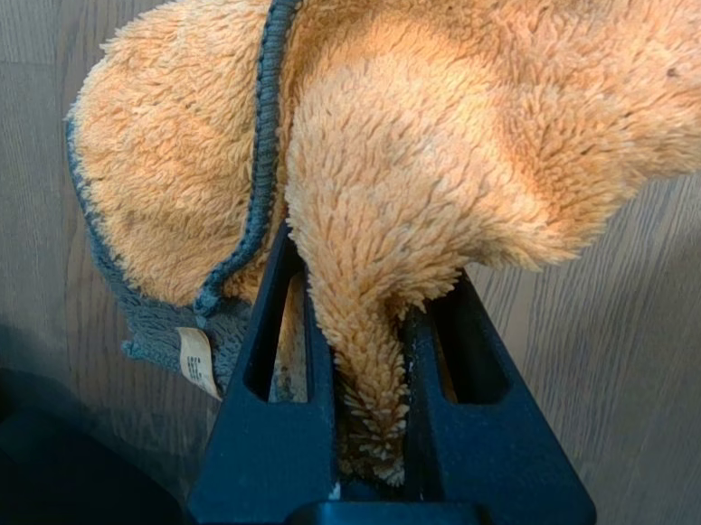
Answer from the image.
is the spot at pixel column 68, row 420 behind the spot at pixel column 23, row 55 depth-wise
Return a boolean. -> true
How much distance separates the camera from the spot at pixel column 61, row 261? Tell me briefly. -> I'd say 18.9 in.
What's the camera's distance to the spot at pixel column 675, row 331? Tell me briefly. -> Close to 19.8 in.
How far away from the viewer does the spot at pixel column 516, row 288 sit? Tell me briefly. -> 19.0 in or so.
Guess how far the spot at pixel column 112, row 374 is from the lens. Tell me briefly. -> 20.2 in.
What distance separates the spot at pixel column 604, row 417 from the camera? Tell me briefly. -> It's 20.8 in away.
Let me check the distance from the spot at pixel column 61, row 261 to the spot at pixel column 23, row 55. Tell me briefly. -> I get 6.6 in.
